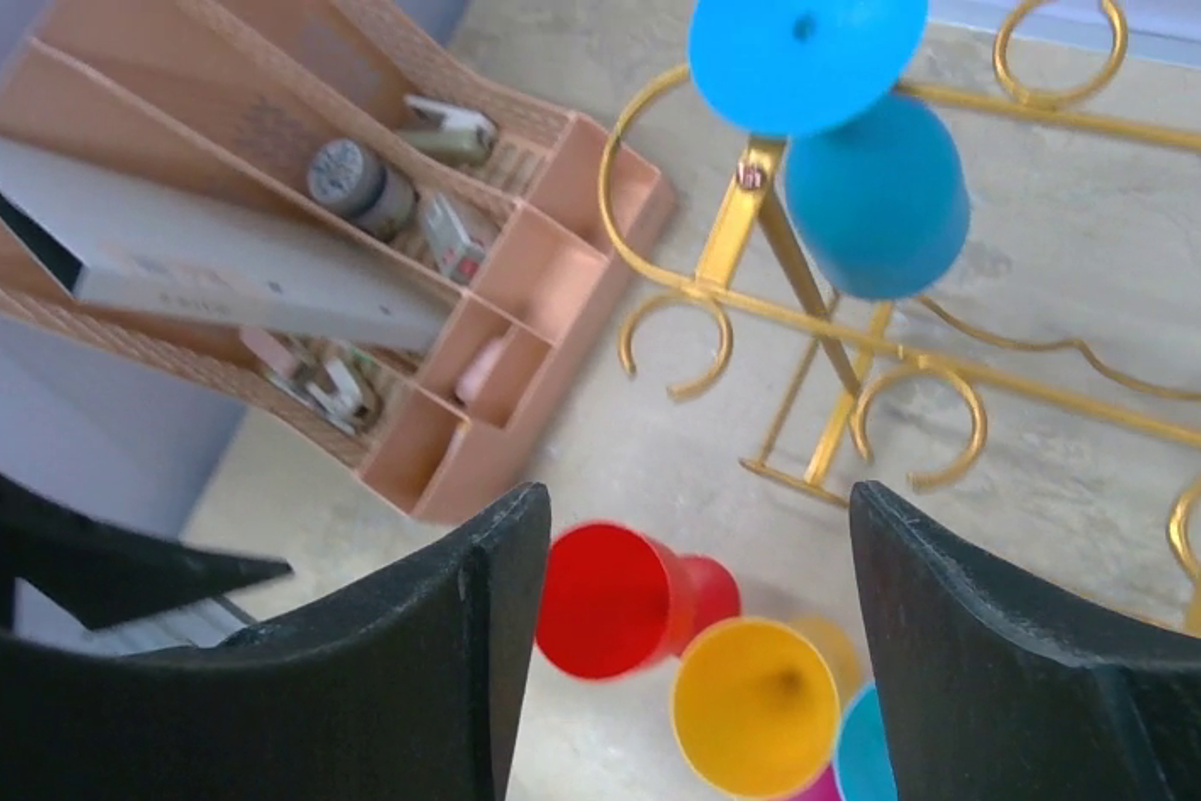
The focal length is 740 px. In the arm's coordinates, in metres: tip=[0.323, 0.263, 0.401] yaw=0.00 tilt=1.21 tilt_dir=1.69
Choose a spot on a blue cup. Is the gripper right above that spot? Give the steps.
Blue cup: pixel (860, 754)
Where the gripper would land: (886, 599)
Gap right in the picture: about -0.002 m
Gap up in the picture: about -0.078 m
Picture right, in the arm's axes = (cos(yaw), sin(yaw)) = (cos(0.00), sin(0.00)) = (1.000, 0.000)
Picture up, in the arm's axes = (-sin(yaw), cos(yaw)) = (0.000, 1.000)
Move = gap right * picture right + gap up * picture up = -0.002 * (1.000, 0.000) + (-0.078) * (0.000, 1.000) = (-0.002, -0.078) m
New position = tip + move = (0.323, 0.263) + (-0.002, -0.078) = (0.321, 0.185) m
Length of the move = sqrt((-0.002)^2 + (-0.078)^2) = 0.078 m
Lined up (within 0.02 m)? 0.078 >= 0.02, so no
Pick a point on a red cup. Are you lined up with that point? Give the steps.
Red cup: pixel (636, 594)
Where the gripper would land: (886, 599)
Gap right in the picture: about -0.151 m
Gap up in the picture: about 0.003 m
Picture right, in the arm's axes = (cos(yaw), sin(yaw)) = (cos(0.00), sin(0.00)) = (1.000, 0.000)
Picture up, in the arm's axes = (-sin(yaw), cos(yaw)) = (0.000, 1.000)
Move = gap right * picture right + gap up * picture up = -0.151 * (1.000, 0.000) + 0.003 * (0.000, 1.000) = (-0.151, 0.003) m
New position = tip + move = (0.323, 0.263) + (-0.151, 0.003) = (0.172, 0.266) m
Length of the move = sqrt((-0.151)^2 + 0.003^2) = 0.151 m
Lined up (within 0.02 m)? 0.151 >= 0.02, so no
